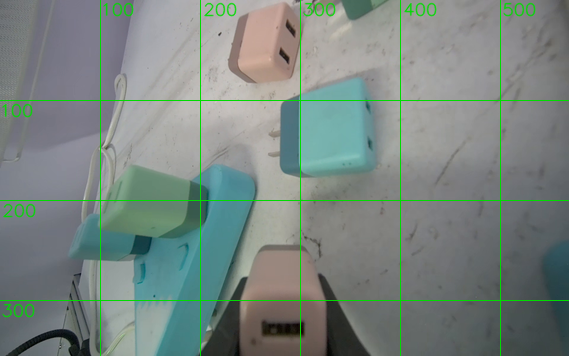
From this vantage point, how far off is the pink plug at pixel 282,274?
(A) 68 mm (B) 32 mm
A

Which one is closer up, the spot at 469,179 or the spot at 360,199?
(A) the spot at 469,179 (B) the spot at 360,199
A

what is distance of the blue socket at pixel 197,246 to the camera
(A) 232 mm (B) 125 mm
B

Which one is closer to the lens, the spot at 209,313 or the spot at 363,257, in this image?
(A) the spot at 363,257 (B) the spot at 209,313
A

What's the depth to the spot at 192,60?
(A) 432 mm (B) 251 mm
B

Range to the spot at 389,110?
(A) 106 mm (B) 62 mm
A

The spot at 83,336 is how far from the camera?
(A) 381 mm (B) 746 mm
A

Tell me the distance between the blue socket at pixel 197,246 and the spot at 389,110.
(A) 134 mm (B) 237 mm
A

